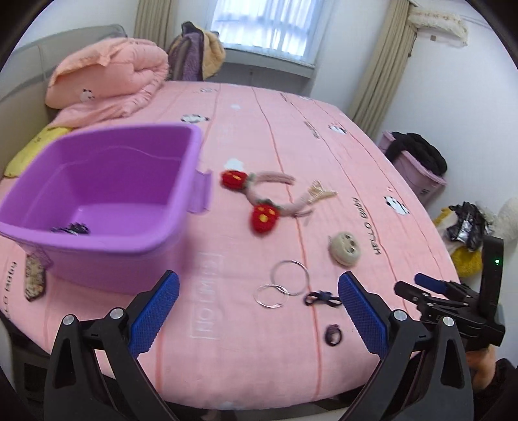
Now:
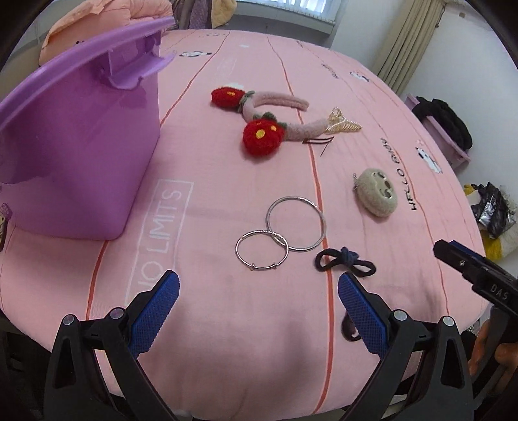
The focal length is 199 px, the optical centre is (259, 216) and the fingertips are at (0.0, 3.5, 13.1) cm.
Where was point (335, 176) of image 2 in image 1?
[315, 241]
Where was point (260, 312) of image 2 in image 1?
[274, 332]
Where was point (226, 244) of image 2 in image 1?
[249, 294]
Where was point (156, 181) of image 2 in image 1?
[195, 254]
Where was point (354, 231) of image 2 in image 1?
[329, 278]
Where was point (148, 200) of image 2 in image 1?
[193, 268]
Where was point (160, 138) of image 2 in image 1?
[189, 218]
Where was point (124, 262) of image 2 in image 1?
[186, 310]
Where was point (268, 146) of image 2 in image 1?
[269, 226]
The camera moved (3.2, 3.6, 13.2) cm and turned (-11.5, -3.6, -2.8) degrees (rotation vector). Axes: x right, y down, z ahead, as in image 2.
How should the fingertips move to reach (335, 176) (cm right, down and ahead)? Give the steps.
Match in image 1: (315, 241)
Lens distortion: too large to triangulate
Depth ≈ 27.6 cm
Right of the camera ≈ 11.2 cm
Down from the camera ≈ -5.9 cm
From the fingertips = (right, down, depth) - fingertips = (11.2, -5.9, 27.6) - (0.0, 3.5, 13.1) = (11.2, -9.4, 14.5) cm
Would closing now pinch that exact spot? no
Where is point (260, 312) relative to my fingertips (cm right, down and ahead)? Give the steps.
Match in image 1: (274, 332)
Lens distortion: too large to triangulate
Depth ≈ 16.7 cm
Right of the camera ≈ 0.1 cm
Down from the camera ≈ 8.7 cm
From the fingertips = (right, down, depth) - fingertips = (0.1, 8.7, 16.7) - (0.0, 3.5, 13.1) = (0.1, 5.2, 3.6) cm
Would closing now pinch that exact spot? no
